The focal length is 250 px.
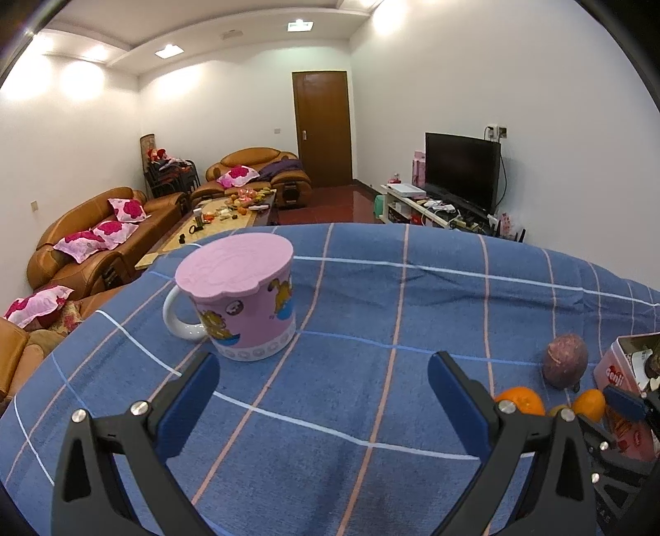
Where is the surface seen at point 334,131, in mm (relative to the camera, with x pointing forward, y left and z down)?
(3635, -193, -2484)

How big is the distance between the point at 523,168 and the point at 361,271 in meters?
1.46

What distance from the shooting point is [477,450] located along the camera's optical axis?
55 mm

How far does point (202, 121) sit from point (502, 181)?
4080 mm

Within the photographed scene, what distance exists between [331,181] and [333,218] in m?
1.61

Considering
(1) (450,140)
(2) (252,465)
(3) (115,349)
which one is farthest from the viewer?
(1) (450,140)

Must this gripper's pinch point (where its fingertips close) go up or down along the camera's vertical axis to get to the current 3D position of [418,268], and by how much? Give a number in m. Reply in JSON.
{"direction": "up", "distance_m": 0.049}

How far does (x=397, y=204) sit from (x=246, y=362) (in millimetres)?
2075

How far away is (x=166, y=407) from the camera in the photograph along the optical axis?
0.06 meters

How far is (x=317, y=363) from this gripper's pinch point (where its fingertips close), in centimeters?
7.7

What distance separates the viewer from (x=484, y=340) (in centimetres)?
19.8

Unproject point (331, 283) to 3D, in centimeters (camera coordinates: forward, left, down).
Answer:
(27.2, -0.9, 0.2)

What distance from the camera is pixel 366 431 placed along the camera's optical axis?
0.478 feet

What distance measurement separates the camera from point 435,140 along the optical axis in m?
1.54

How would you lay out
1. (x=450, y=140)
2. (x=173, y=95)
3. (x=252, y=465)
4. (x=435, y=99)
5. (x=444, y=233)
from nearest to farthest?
(x=252, y=465)
(x=444, y=233)
(x=450, y=140)
(x=435, y=99)
(x=173, y=95)

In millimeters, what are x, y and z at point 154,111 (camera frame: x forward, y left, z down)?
(2774, 2793, -2831)

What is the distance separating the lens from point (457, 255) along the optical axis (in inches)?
9.39

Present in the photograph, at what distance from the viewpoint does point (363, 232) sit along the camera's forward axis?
0.920 ft

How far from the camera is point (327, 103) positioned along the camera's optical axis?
3.36 meters

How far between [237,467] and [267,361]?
9.8 cm

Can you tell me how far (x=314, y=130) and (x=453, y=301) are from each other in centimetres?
416.1

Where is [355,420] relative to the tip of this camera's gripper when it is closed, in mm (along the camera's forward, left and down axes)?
(23, -22, 60)

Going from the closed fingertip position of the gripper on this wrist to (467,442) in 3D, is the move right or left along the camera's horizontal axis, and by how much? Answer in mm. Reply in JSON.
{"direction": "right", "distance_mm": 49}

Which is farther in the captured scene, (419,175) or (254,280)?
(419,175)

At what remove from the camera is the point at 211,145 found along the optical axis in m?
3.34

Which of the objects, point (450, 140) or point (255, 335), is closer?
point (255, 335)

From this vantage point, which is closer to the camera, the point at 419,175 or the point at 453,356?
the point at 453,356
